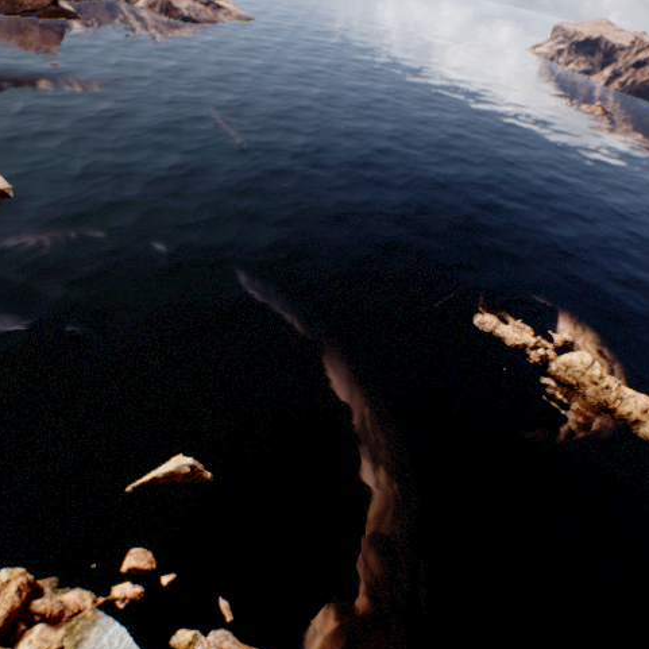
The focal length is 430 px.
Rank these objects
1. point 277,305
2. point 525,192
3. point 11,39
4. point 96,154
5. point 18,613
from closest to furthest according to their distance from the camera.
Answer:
point 18,613, point 277,305, point 96,154, point 525,192, point 11,39

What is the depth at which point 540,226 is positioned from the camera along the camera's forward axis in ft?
180

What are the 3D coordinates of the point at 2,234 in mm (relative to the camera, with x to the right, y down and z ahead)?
(-27920, -7975, 40415)

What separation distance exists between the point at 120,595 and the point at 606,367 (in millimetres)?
38324

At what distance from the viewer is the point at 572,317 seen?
40797mm

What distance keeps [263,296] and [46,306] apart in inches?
629

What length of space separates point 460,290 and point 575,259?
1876 centimetres

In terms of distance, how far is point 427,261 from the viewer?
1783 inches

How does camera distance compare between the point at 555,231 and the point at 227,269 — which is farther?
the point at 555,231

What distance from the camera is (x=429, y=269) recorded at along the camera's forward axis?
4419 cm

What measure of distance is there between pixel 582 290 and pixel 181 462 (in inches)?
1672

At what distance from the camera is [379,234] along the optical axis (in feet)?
158

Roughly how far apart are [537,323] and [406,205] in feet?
76.3

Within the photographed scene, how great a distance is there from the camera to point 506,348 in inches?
1431

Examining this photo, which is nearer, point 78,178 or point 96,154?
point 78,178

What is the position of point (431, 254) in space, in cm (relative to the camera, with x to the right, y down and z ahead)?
(1180, -777, 4637)

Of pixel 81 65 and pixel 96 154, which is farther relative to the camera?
pixel 81 65

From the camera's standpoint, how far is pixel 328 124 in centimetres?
7301

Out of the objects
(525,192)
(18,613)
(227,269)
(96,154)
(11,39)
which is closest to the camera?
(18,613)

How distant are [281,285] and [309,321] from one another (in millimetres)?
5311

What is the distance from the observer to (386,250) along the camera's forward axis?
45.9 meters

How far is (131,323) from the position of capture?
34.0 meters

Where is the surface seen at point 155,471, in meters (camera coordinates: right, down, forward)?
(-9.41, 8.27, 25.45)
